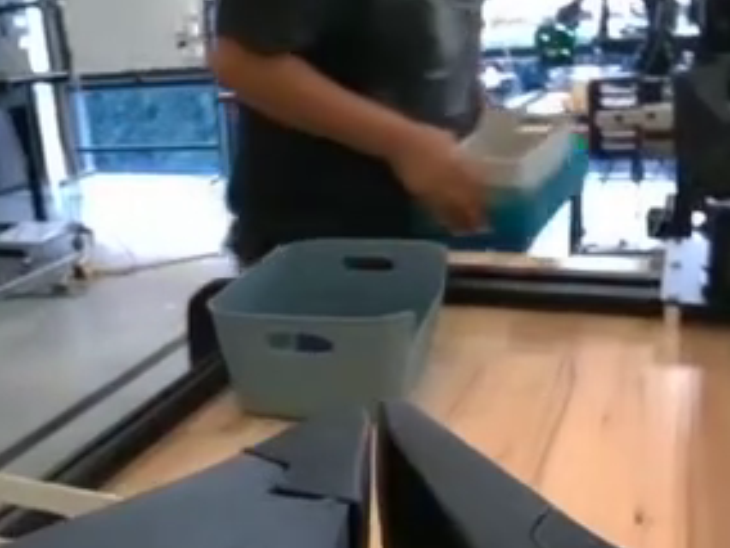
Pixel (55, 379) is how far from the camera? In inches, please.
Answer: 108.8
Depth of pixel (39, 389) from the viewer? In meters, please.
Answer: 2.693
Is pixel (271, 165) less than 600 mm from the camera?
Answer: Nope.
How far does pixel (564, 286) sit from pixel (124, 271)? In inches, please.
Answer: 137.3
